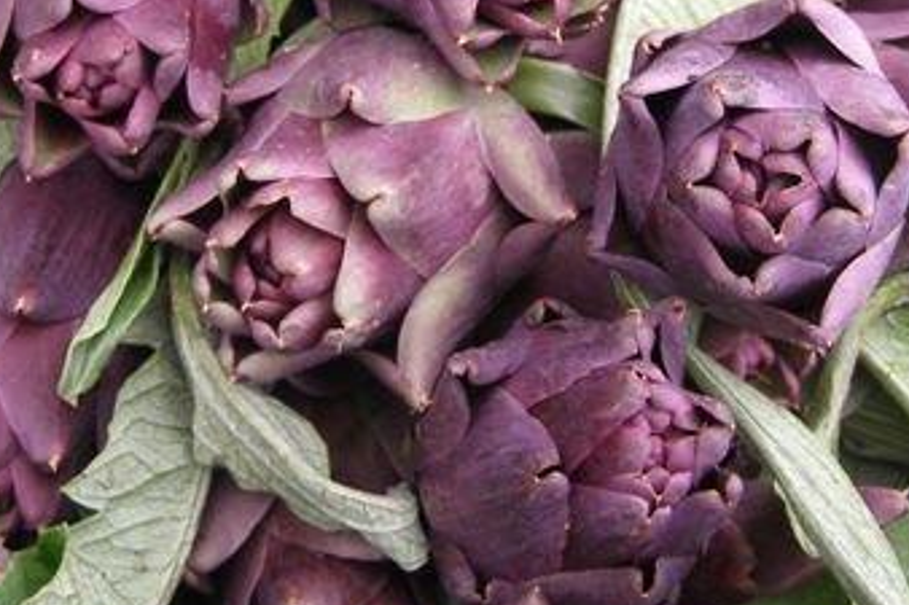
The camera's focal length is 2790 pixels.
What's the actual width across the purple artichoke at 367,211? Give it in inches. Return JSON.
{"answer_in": 2.8}
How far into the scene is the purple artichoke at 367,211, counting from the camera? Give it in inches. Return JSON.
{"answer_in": 20.7}
